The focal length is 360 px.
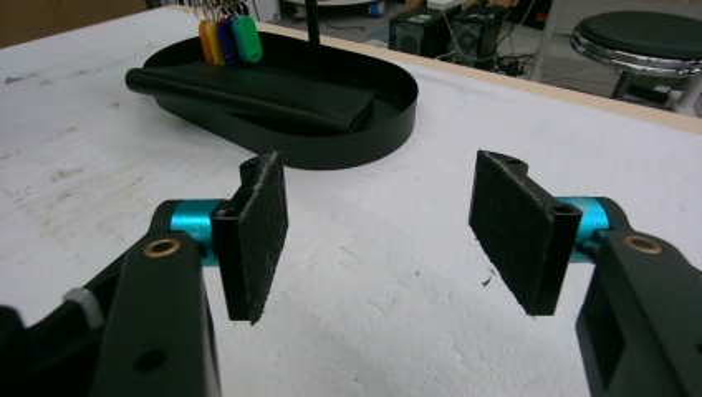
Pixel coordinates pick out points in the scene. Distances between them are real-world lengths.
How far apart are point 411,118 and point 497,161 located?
0.19 m

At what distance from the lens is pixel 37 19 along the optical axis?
989 millimetres

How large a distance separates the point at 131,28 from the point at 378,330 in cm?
62.4

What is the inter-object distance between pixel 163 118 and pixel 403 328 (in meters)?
0.29

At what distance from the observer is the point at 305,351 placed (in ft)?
0.55

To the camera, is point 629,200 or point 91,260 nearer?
point 91,260

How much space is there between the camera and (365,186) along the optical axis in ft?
0.84

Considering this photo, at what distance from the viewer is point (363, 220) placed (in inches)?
9.02

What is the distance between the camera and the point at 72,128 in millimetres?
329

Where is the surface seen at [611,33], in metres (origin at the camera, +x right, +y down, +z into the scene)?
(0.591, -0.372, 0.808)

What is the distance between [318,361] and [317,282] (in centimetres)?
4.4

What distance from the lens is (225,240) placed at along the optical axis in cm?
7.7

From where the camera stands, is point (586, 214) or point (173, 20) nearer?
point (586, 214)

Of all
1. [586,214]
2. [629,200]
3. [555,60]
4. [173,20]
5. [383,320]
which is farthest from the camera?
[555,60]

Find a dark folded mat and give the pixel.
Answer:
(257, 91)

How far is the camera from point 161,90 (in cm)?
28.3

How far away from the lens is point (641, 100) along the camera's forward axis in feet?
5.24

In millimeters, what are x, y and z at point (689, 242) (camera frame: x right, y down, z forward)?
(198, 26, 209)
